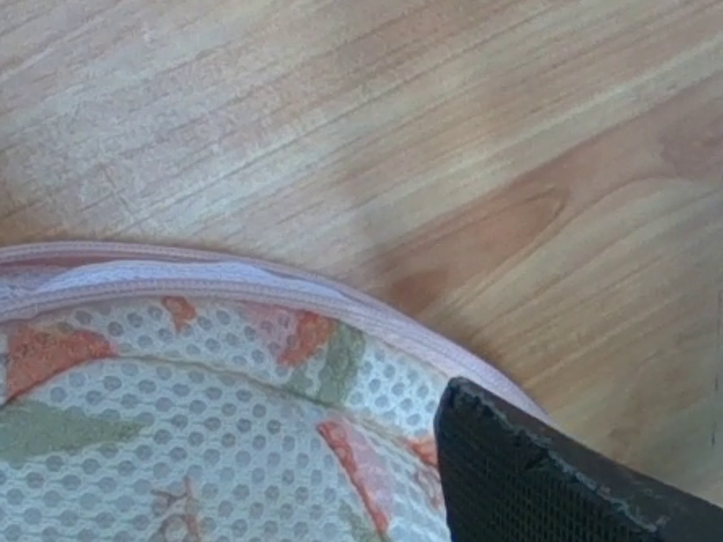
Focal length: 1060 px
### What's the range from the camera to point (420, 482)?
17.6 cm

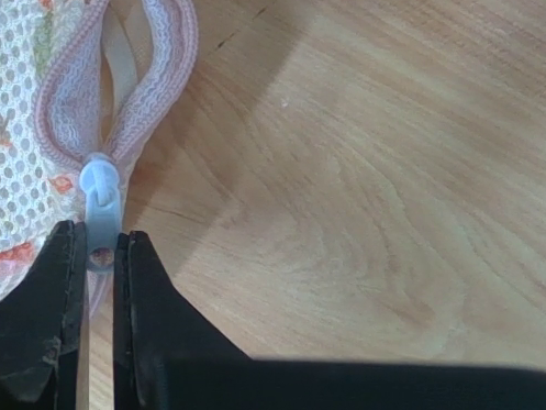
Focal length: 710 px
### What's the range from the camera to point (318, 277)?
18.7 cm

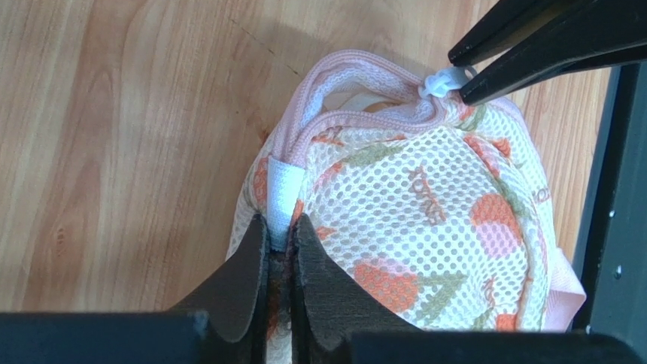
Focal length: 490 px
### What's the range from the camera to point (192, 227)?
16.1 cm

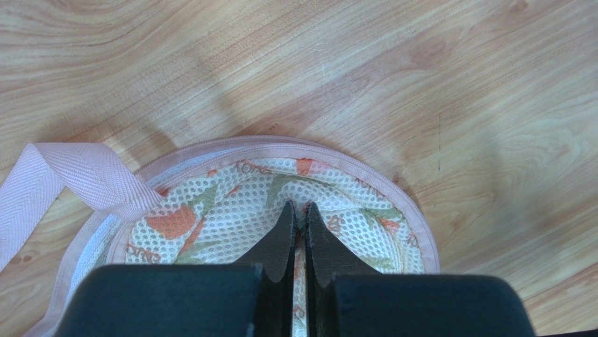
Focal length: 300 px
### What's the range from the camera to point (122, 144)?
14.1 cm

